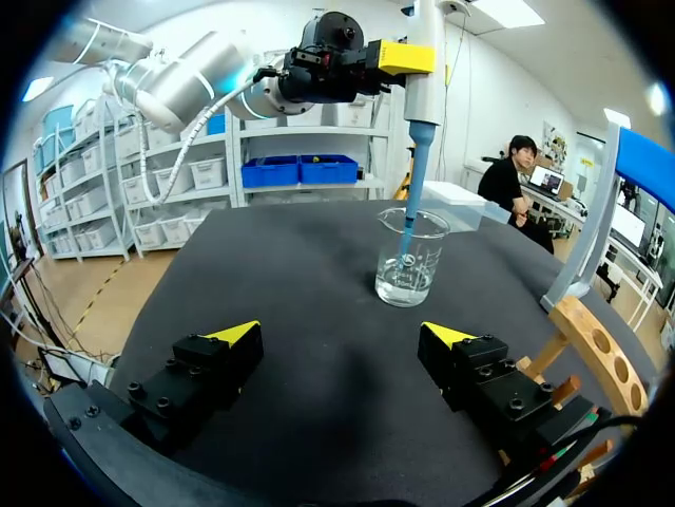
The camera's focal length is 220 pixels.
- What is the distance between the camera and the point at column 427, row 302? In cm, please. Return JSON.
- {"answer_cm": 21.6}
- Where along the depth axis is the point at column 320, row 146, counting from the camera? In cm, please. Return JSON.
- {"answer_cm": 197.1}
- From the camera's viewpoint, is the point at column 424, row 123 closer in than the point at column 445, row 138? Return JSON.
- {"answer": true}
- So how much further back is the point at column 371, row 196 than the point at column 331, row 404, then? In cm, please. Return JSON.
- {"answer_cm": 193.0}
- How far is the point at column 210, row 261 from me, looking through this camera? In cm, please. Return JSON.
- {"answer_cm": 26.6}
